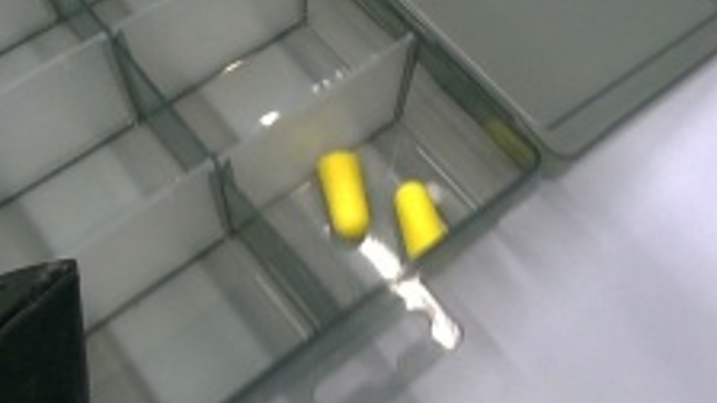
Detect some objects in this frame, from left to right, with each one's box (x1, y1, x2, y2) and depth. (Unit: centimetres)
- yellow earplug: [317, 150, 371, 240], 19.8 cm
- yellow earplug: [394, 179, 448, 259], 19.7 cm

